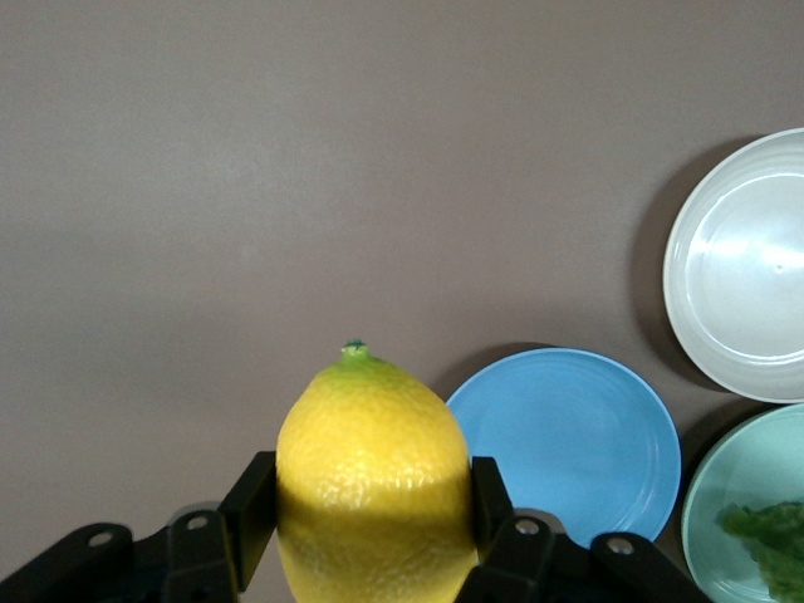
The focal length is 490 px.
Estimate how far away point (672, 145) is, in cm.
35.9
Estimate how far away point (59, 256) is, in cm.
37.8
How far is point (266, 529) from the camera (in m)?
0.147
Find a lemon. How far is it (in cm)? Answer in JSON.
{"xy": [374, 478], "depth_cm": 12.8}
